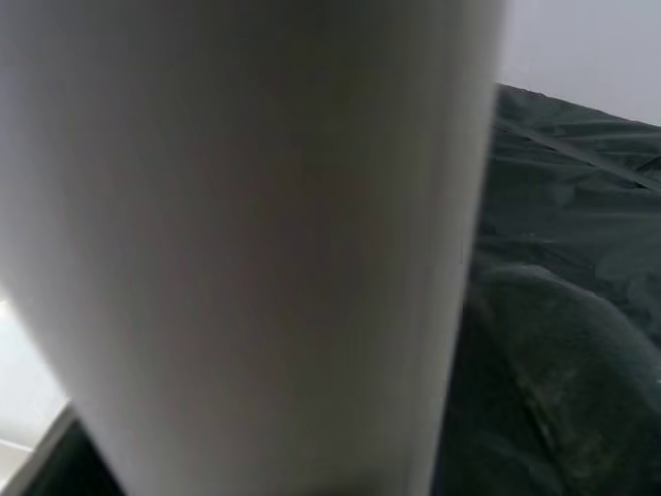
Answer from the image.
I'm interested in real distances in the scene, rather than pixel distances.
How far do you reckon point (252, 295) is from point (239, 259)?
0.4 cm
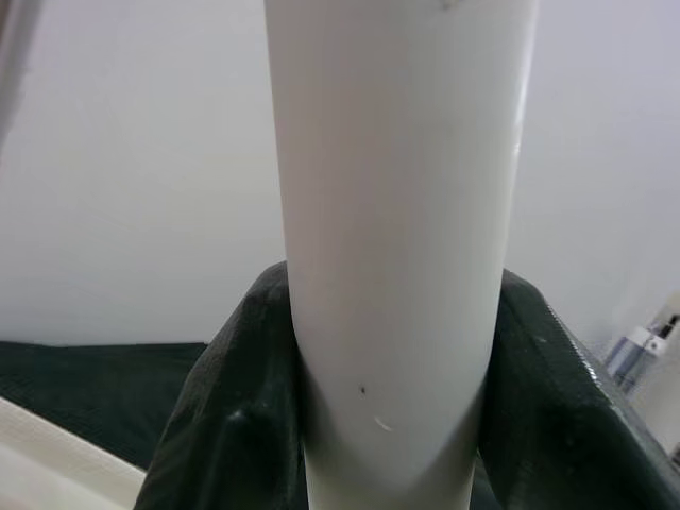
How far do you reckon point (472, 425) is from point (304, 220)?
A) 1.8 cm
B) 6.3 cm
C) 2.7 cm
D) 4.1 cm
D) 4.1 cm
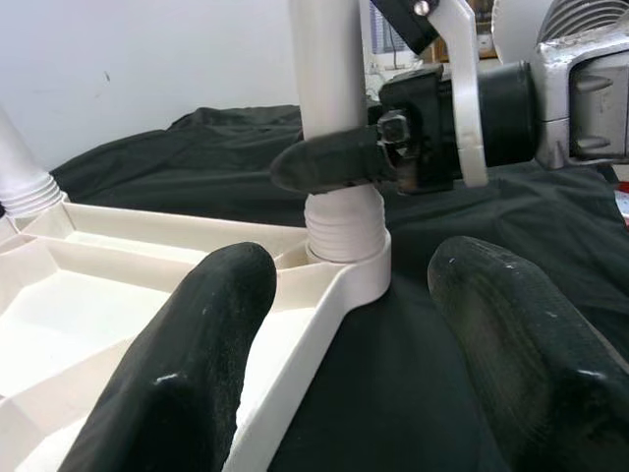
How far do you reckon point (180, 134) is from point (223, 304)?
A) 28.5 cm
B) 132.8 cm
C) 61.5 cm
D) 286.9 cm
C) 61.5 cm
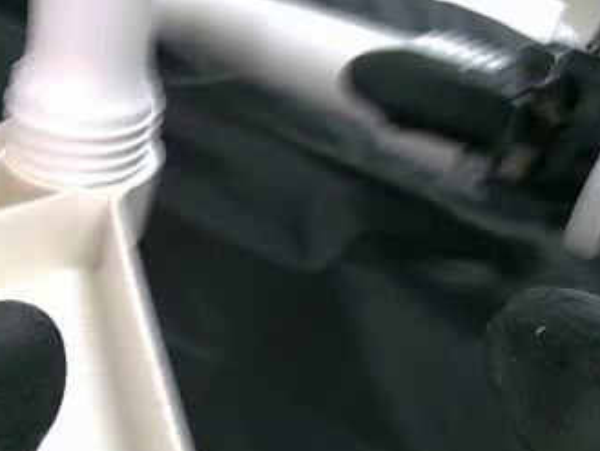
How far do you reckon point (343, 55) is from point (261, 373)?
A) 6.8 cm
B) 13.3 cm
B) 13.3 cm
